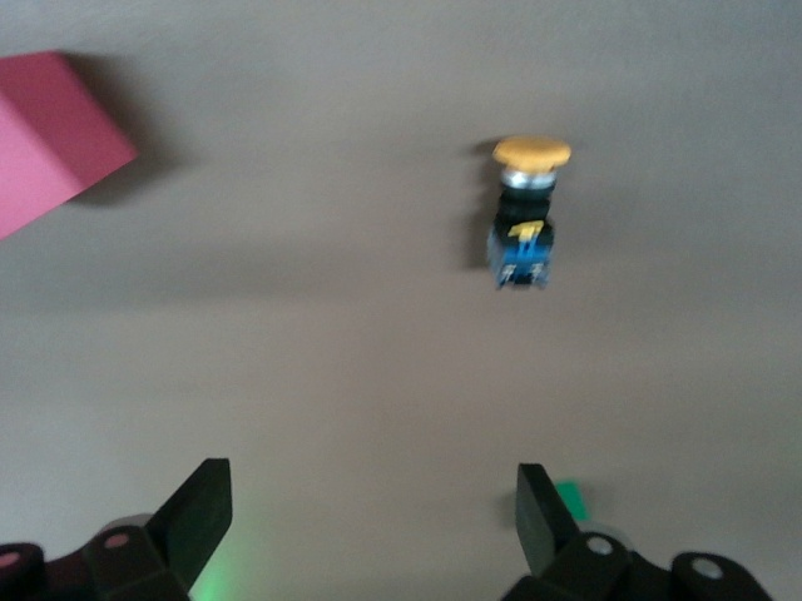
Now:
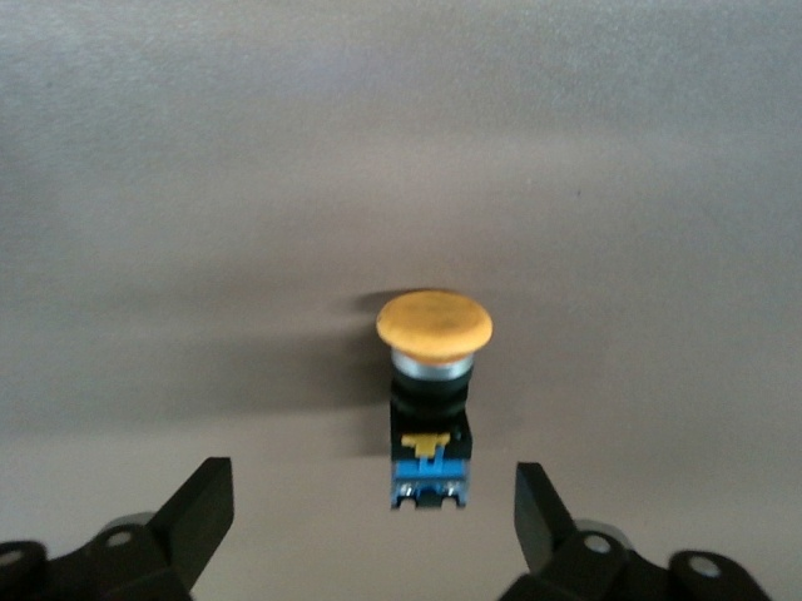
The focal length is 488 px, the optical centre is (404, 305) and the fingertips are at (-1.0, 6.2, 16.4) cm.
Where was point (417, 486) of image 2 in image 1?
[515, 269]
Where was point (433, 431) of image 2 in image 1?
[529, 224]
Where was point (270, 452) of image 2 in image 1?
[403, 266]
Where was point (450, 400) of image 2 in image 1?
[539, 203]
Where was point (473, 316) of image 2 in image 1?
[558, 143]
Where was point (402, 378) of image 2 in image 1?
[507, 189]
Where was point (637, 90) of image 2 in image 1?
out of view
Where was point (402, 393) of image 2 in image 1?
[507, 201]
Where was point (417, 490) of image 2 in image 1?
[515, 273]
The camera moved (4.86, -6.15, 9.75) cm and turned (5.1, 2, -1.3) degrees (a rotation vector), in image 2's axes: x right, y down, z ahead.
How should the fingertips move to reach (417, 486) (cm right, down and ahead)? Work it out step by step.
Match in image 1: (515, 269)
Lens distortion: small
Corrected for the turn = (515, 269) rotated by (-5.1, -2, 1.3) degrees = (497, 315)
Shift in y = 315 − 486 = -171 px
Pixels from centre = 315 − 305 = 10 px
Depth = (focal length × move down − pixels from centre × move ahead) ÷ shift = (488 × (-6.15) − 10 × 9.75) ÷ (-171) = (-3001.2 − 97.5) ÷ (-171) = -3098.7 ÷ (-171) = 18.1 cm
Right of the camera = (x − centre x) × depth ÷ focal length = (417 − 404) × 18.1 ÷ 488 = 0.5 cm
Down from the camera = (y − centre y) × depth ÷ focal length = (486 − 305) × 18.1 ÷ 488 = 6.7 cm
Offset = (right, down, depth) − fingertips = (0.5, 6.7, 18.1) − (-1.0, 6.2, 16.4) = (1.5, 0.5, 1.7) cm
Is that point where the fingertips would close? no
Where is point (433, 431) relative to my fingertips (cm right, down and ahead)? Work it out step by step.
Match in image 1: (529, 224)
Lens distortion: small
Corrected for the turn = (529, 224) rotated by (-5.1, -2, 1.3) degrees = (511, 271)
Shift in y = 271 − 431 = -160 px
Pixels from centre = 271 − 305 = -34 px
Depth = (focal length × move down − pixels from centre × move ahead) ÷ shift = (488 × (-6.15) − (-34) × 9.75) ÷ (-160) = (-3001.2 − (-331.5)) ÷ (-160) = -2669.7 ÷ (-160) = 16.7 cm
Right of the camera = (x − centre x) × depth ÷ focal length = (433 − 404) × 16.7 ÷ 488 = 1.0 cm
Down from the camera = (y − centre y) × depth ÷ focal length = (431 − 305) × 16.7 ÷ 488 = 4.3 cm
Offset = (right, down, depth) − fingertips = (1.0, 4.3, 16.7) − (-1.0, 6.2, 16.4) = (2.0, -1.9, 0.3) cm
Is that point where the fingertips would close? no
